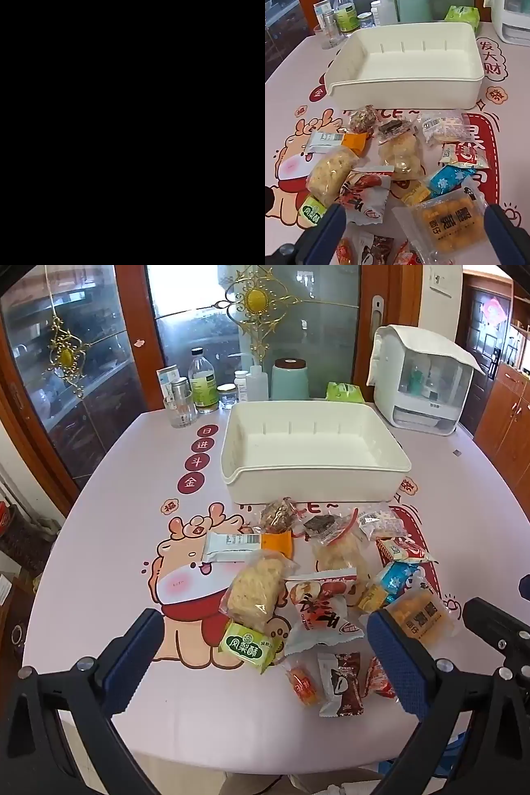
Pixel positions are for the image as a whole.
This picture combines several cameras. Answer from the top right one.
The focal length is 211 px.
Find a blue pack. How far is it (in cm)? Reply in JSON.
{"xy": [449, 180], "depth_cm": 31.5}
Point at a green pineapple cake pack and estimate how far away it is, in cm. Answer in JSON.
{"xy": [312, 210], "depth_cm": 31.1}
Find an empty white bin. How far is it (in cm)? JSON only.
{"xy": [411, 84], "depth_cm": 36.3}
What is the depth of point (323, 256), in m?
0.081
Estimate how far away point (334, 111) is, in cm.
45.4
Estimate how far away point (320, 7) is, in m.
0.628
